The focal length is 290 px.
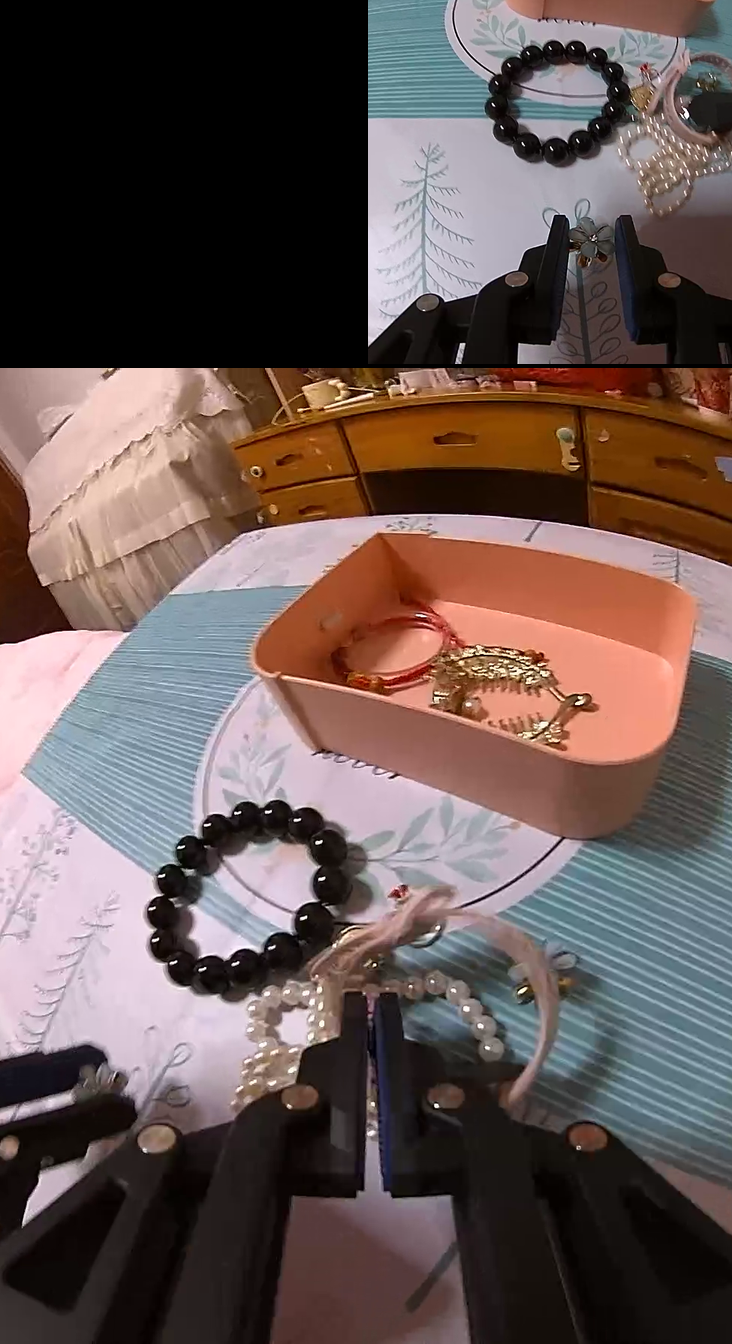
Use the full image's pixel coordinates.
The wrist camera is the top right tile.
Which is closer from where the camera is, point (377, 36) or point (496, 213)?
point (496, 213)

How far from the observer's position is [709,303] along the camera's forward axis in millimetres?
64

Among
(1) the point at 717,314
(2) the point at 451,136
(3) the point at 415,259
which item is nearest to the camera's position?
(1) the point at 717,314

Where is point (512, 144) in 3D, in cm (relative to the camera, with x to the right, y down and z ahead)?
(-2.2, -2.2, 16.7)

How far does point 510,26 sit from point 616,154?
12.6 cm

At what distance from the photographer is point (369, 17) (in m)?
0.19

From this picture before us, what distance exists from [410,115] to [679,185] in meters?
0.18

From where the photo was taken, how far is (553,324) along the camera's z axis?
0.07 m

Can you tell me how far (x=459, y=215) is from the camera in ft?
0.51

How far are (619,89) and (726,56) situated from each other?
0.13 m

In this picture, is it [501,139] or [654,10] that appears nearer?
[501,139]

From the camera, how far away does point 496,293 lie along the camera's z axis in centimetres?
7.6

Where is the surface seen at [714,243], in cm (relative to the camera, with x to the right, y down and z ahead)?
(10.2, 4.1, 16.0)

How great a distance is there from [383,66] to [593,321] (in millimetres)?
218

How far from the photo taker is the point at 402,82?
175 mm

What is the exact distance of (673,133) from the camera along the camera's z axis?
0.18 metres

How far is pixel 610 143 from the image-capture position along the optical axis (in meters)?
0.17
